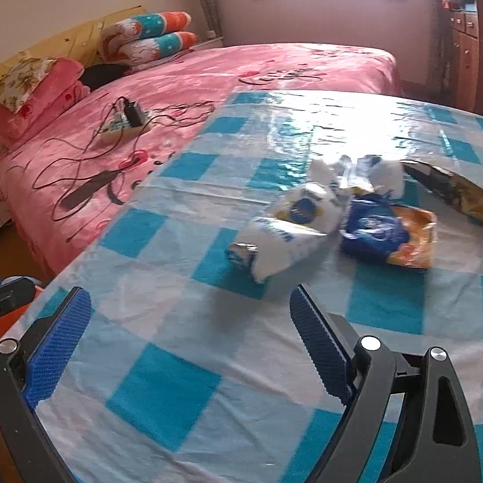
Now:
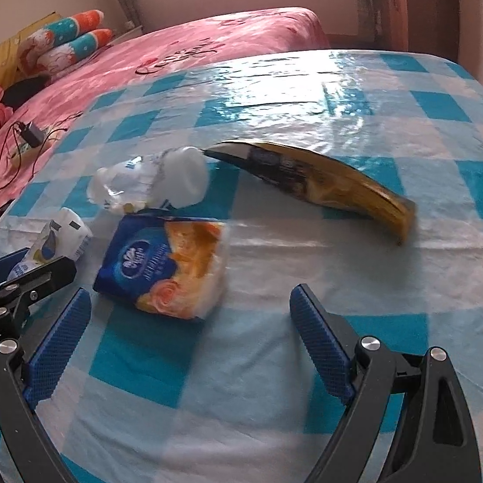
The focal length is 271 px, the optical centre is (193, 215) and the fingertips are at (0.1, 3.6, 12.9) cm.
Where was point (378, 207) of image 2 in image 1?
out of view
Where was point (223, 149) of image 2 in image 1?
[414, 166]
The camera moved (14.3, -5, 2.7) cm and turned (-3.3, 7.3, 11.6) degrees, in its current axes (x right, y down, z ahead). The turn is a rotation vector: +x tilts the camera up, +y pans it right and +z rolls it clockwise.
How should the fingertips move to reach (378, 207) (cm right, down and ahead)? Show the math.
In image 1: out of view, so can't triangulate
Depth ~ 11.3 cm
Right of the camera ~ 9.4 cm
Down from the camera ~ -0.4 cm
From the fingertips = (right, down, depth) - fingertips = (9.4, -0.4, 11.3) - (0.1, 3.6, 12.9) = (9.3, -4.0, -1.6) cm
Between the fingers? no
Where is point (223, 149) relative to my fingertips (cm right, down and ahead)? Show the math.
In image 1: (414, 166)
Lens distortion: too large to triangulate
Depth ~ 17.6 cm
Right of the camera = (x - centre x) * depth / focal length = (223 - 193) * 17.6 / 271 = 1.9 cm
Down from the camera = (y - centre y) * depth / focal length = (149 - 215) * 17.6 / 271 = -4.3 cm
From the fingertips = (right, down, depth) - fingertips = (1.9, -4.3, 17.6) - (0.1, 3.6, 12.9) = (1.8, -7.9, 4.7) cm
Between the fingers? no
